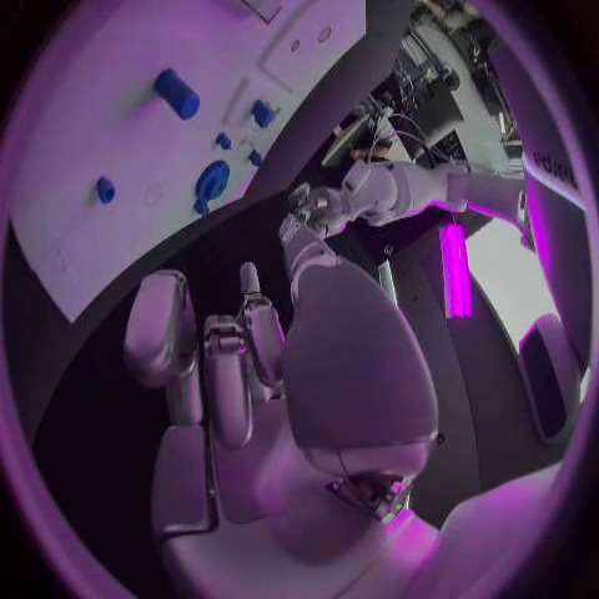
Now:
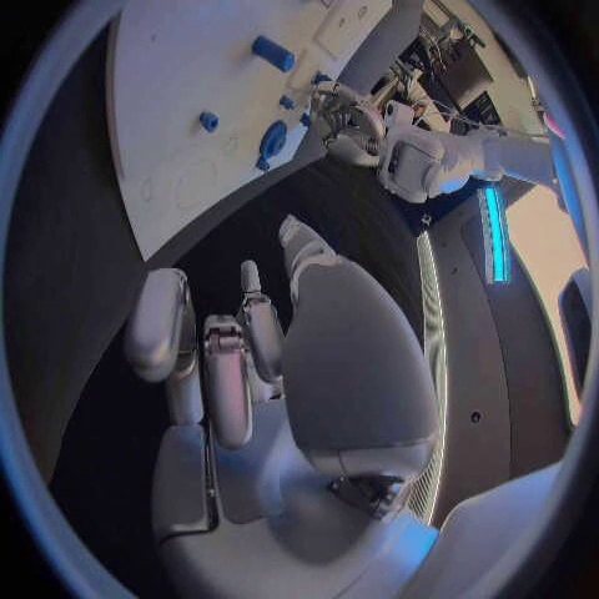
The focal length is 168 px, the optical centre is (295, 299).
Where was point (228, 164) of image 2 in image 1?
[155, 214]
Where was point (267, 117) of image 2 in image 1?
[200, 159]
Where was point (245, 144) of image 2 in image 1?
[173, 191]
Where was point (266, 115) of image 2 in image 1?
[198, 157]
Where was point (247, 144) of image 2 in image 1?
[176, 190]
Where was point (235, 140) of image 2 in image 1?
[158, 190]
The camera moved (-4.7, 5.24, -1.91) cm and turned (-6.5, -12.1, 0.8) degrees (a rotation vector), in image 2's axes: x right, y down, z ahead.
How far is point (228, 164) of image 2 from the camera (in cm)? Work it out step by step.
Match in image 1: (155, 214)
Lens distortion: too large to triangulate
Depth: about 20.1 cm
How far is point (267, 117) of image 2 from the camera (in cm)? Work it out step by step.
Match in image 1: (200, 159)
Lens distortion: too large to triangulate
Depth: about 18.9 cm
